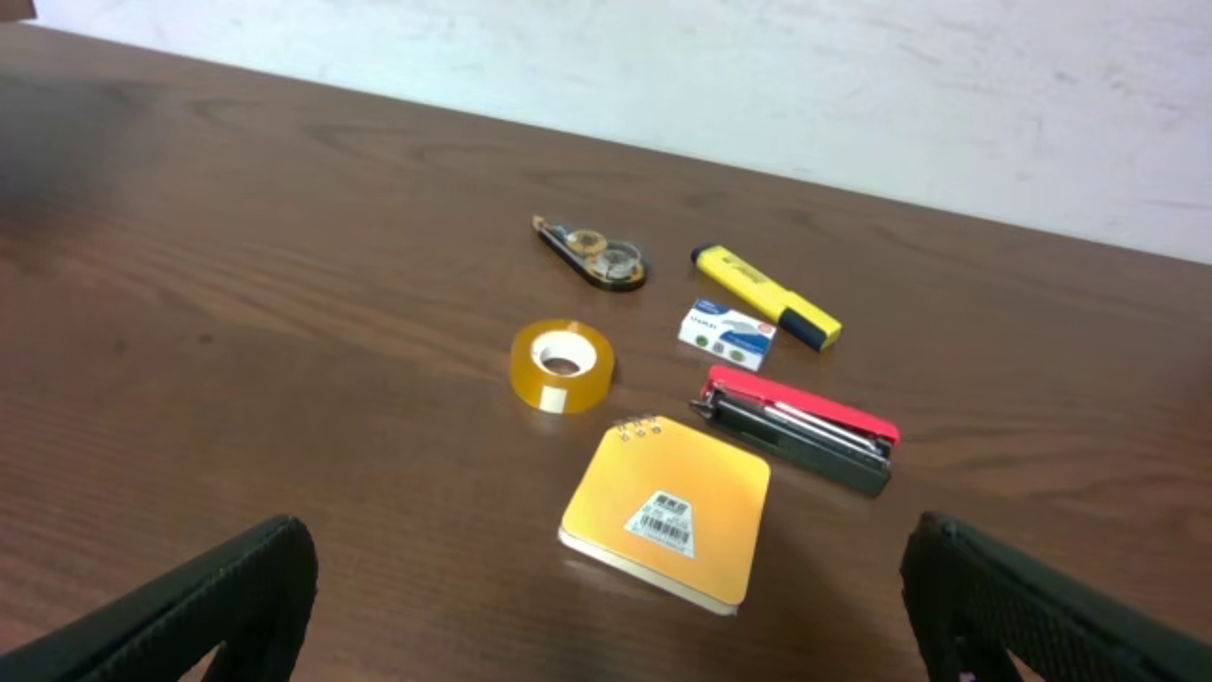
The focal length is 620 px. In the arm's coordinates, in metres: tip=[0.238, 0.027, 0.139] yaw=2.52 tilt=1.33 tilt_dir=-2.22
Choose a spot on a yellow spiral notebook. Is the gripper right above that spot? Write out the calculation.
Yellow spiral notebook: at (663, 514)
Where the gripper would land: below the picture
Error right in the picture ≈ 0.042 m
Error up in the picture ≈ 0.109 m
Picture right, in the arm's axes = (cos(yaw), sin(yaw)) = (cos(2.52), sin(2.52)) = (-0.813, 0.582)
Picture up, in the arm's axes = (-sin(yaw), cos(yaw)) = (-0.582, -0.813)
Move = error right × picture right + error up × picture up = 0.042 × (-0.813, 0.582) + 0.109 × (-0.582, -0.813) = (-0.098, -0.064) m
New position = tip + move = (0.238, 0.027) + (-0.098, -0.064) = (0.140, -0.037) m
Length of the move = √((-0.098)² + (-0.064)²) = 0.117 m
Lined up (within 0.02 m)? 0.117 ≥ 0.02, so no
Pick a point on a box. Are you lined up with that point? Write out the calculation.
Box: at (722, 330)
Where the gripper would land: below the picture
Error right in the picture ≈ 0.086 m
Error up in the picture ≈ 0.239 m
Picture right, in the arm's axes = (cos(yaw), sin(yaw)) = (cos(2.52), sin(2.52)) = (-0.813, 0.582)
Picture up, in the arm's axes = (-sin(yaw), cos(yaw)) = (-0.582, -0.813)
Move = error right × picture right + error up × picture up = 0.086 × (-0.813, 0.582) + 0.239 × (-0.582, -0.813) = (-0.209, -0.144) m
New position = tip + move = (0.238, 0.027) + (-0.209, -0.144) = (0.029, -0.117) m
Length of the move = √((-0.209)² + (-0.144)²) = 0.254 m
Lined up (within 0.02 m)? 0.254 ≥ 0.02, so no
